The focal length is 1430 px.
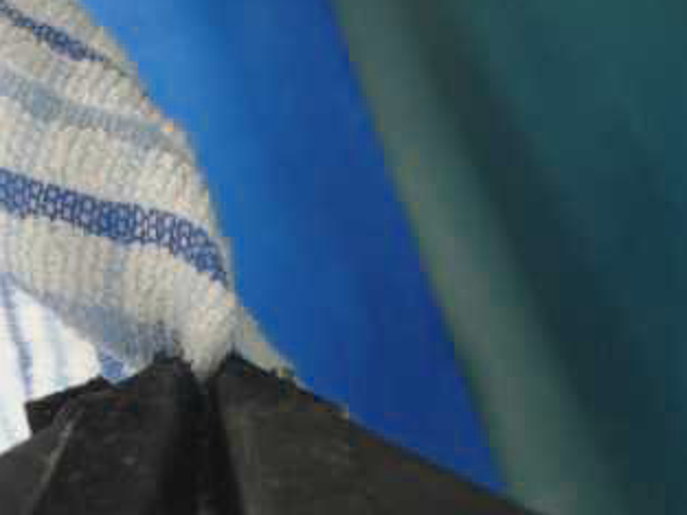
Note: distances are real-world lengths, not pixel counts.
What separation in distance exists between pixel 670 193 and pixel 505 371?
0.140 m

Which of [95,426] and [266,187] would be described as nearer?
[95,426]

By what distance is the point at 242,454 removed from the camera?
0.114 metres

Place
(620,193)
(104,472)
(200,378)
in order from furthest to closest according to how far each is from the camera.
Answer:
(620,193) → (200,378) → (104,472)

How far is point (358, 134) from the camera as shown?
2.246 ft

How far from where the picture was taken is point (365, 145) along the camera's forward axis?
68.2 centimetres

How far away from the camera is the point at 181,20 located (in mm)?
693

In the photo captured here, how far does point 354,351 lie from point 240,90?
0.146 meters

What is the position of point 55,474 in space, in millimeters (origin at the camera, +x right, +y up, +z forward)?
(-22, -16, 105)

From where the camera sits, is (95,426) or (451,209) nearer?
(95,426)

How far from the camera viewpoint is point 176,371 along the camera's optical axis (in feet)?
0.467

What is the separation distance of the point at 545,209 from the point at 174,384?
441 millimetres

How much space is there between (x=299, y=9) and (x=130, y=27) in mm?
90

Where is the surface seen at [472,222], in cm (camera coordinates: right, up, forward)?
(5.5, 1.5, 61.9)

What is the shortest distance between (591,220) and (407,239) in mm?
134

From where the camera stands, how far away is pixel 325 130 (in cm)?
68.0

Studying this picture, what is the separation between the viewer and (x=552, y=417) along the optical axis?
1.904 feet

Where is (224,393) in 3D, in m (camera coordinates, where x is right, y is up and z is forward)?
(-0.011, -0.013, 0.134)

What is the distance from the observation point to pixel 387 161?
26.88 inches

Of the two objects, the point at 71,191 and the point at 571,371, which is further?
the point at 571,371

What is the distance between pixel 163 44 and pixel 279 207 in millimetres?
103

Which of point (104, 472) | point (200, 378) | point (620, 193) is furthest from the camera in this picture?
point (620, 193)

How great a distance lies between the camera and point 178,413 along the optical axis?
0.420ft
